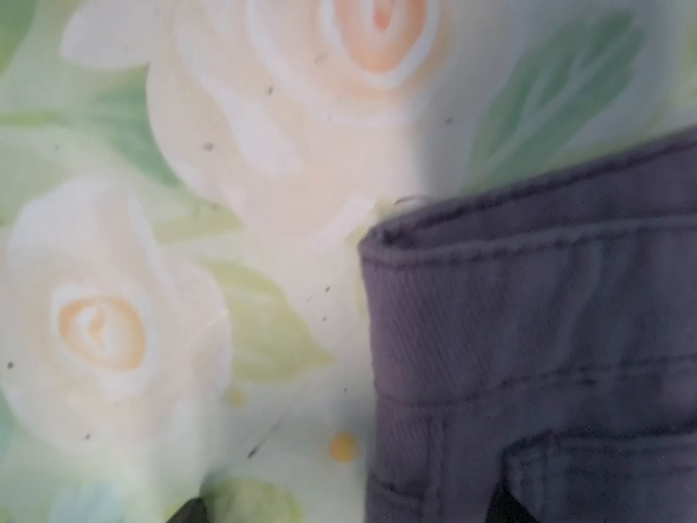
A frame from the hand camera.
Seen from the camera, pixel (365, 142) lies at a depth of 8.4cm.
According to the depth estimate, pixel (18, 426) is 8.7cm from the camera.
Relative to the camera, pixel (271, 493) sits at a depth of 8.8cm.
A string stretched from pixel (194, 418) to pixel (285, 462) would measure 2.6cm.
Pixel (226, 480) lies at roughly 8.8cm from the camera.
